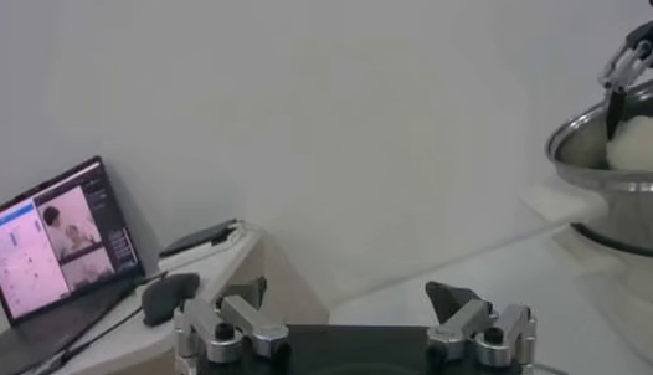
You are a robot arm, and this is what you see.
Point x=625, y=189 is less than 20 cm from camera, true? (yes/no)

No

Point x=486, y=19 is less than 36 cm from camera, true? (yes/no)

No

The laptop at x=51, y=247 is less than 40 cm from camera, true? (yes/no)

No

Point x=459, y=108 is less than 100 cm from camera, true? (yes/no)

Yes

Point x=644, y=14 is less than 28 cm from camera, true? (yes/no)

No

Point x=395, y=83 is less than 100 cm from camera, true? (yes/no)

Yes

